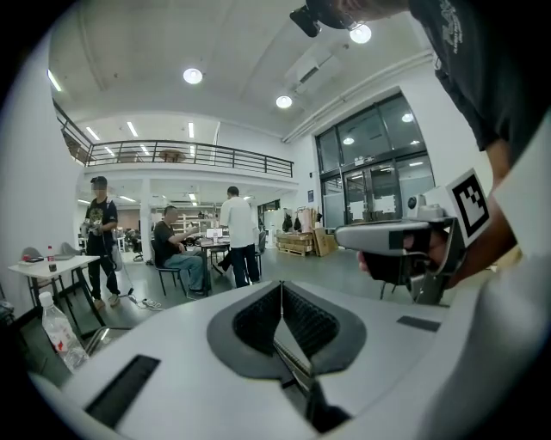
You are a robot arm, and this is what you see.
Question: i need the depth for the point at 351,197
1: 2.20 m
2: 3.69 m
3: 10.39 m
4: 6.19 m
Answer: 2

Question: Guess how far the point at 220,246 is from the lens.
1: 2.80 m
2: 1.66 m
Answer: 2

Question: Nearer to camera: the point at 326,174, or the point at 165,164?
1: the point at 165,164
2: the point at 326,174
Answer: 1

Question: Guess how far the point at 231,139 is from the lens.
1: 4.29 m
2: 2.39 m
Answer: 1

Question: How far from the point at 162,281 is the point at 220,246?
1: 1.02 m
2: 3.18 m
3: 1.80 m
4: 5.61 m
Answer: 1

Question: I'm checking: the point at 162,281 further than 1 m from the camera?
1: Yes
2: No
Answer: 1

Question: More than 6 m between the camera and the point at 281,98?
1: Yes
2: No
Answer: 2

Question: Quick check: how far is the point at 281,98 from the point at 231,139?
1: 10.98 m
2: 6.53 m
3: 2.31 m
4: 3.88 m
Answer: 3

